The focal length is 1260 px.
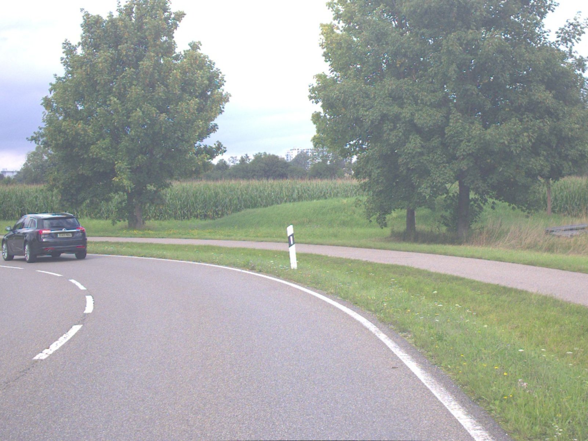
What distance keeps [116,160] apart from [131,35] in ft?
20.4

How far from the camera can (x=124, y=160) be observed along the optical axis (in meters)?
56.7

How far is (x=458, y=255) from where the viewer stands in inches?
1324

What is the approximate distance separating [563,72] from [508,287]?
1896cm

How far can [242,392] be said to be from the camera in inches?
394

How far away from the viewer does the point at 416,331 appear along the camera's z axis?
1434cm

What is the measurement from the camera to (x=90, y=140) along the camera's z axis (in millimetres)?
56498

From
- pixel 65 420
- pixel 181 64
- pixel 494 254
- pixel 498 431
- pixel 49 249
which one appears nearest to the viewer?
pixel 498 431

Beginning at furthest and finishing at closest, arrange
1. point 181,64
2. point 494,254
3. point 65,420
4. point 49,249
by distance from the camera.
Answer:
point 181,64, point 49,249, point 494,254, point 65,420

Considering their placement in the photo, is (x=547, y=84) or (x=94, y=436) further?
(x=547, y=84)

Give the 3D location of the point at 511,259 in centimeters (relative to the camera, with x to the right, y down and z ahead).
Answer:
(536, 95, 3104)

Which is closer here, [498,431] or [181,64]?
[498,431]

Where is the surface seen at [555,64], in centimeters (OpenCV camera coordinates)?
(815, -483, 3917)

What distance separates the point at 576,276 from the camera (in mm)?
25002

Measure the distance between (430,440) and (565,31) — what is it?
3554 cm

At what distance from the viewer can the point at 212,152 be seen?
56363 mm

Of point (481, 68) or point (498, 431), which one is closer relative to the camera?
point (498, 431)

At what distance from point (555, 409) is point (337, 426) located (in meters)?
1.48

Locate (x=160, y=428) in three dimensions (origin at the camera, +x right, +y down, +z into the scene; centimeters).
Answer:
(-90, 139, 851)

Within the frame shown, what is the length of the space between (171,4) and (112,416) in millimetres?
50453

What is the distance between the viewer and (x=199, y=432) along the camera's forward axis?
27.0 ft

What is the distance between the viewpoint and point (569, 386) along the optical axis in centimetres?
932

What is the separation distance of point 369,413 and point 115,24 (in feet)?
167
